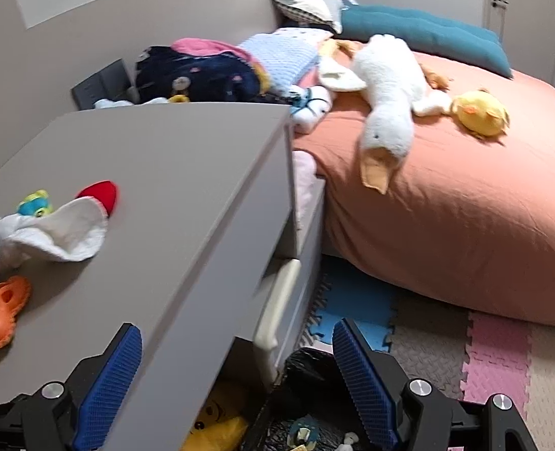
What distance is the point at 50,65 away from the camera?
1.489 ft

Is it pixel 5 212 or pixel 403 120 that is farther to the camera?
pixel 403 120

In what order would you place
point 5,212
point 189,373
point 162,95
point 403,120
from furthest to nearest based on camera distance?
point 403,120, point 162,95, point 5,212, point 189,373

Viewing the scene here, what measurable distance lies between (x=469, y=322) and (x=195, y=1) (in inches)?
56.45

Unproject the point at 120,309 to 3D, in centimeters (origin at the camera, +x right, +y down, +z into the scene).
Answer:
(-11.4, 6.1, 20.3)

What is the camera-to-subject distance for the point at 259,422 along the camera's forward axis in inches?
23.78

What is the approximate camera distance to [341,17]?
1.516m

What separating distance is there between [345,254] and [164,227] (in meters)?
0.745

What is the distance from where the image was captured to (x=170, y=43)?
79.9 cm

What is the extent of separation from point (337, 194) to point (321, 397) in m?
0.535

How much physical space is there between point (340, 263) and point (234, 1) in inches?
45.65

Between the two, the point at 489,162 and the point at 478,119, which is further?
the point at 478,119

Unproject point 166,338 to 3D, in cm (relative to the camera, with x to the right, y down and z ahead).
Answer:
(-8.0, 8.2, 20.7)

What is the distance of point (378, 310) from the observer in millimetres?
982

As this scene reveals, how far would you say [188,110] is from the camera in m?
0.415

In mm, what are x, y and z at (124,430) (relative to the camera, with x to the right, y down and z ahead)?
(-103, 143, 165)

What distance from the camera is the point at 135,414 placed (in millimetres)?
177

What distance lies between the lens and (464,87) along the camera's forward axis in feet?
3.536

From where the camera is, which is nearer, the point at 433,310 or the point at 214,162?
the point at 214,162

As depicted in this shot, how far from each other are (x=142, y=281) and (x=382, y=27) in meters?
1.849

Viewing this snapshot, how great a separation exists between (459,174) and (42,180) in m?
0.901

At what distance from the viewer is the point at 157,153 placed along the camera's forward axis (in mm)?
343

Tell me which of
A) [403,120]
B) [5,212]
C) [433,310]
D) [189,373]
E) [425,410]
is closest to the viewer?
[425,410]
